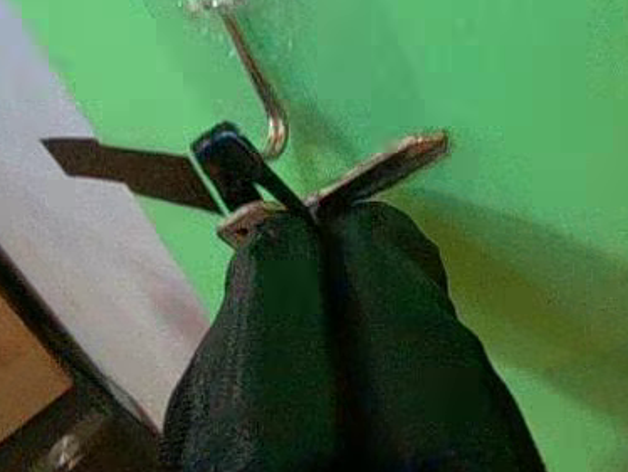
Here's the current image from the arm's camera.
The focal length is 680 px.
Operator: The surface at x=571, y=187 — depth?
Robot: 8.4 centimetres.
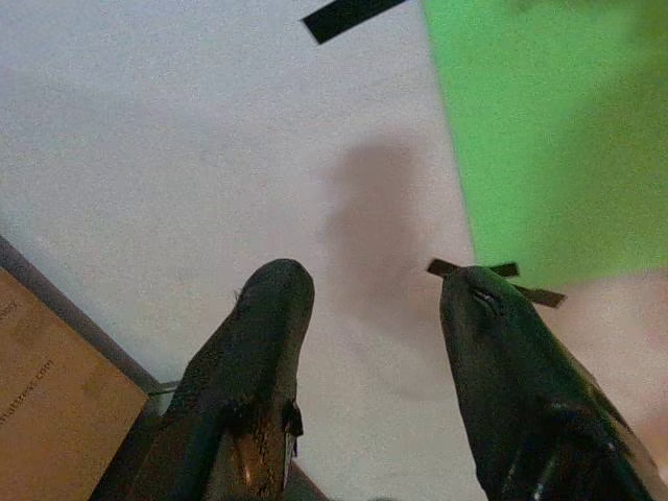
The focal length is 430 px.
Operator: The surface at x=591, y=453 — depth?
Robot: 5.6 centimetres.
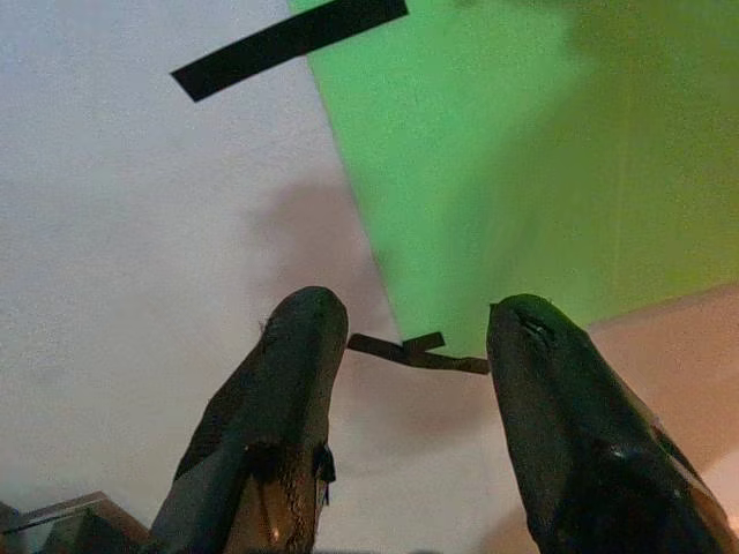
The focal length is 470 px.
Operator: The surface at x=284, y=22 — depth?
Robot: 22.0 centimetres.
